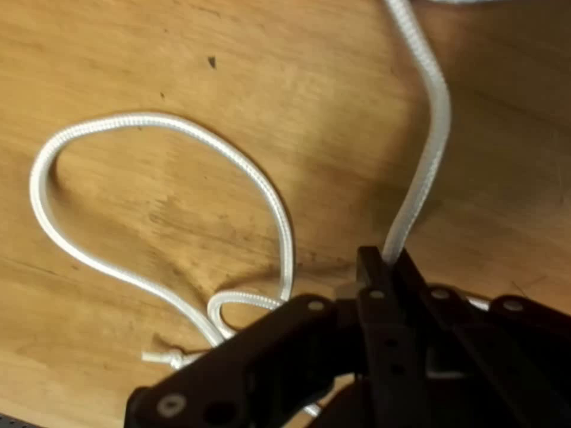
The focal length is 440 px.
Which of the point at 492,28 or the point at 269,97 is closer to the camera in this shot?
the point at 492,28

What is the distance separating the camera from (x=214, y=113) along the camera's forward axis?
19.2 cm

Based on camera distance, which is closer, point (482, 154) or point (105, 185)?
point (482, 154)

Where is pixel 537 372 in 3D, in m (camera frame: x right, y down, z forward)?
(0.051, 0.032, 0.086)

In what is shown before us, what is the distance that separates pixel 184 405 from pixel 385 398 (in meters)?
0.04

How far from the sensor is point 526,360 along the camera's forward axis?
0.09 meters

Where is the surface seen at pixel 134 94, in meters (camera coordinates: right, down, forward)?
(-0.066, -0.053, 0.196)

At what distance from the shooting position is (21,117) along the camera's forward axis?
8.36 inches

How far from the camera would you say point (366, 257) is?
154 mm

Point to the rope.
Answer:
[436,119]

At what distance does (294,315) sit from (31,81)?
17.0cm

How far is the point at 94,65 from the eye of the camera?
0.19 meters

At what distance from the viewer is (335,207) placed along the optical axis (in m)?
0.20

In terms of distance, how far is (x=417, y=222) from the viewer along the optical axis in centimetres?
19.6

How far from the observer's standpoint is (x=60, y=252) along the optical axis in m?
0.25

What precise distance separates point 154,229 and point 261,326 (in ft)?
0.44

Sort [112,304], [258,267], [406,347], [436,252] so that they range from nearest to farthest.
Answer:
[406,347] → [436,252] → [258,267] → [112,304]

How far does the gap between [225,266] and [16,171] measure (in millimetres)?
115
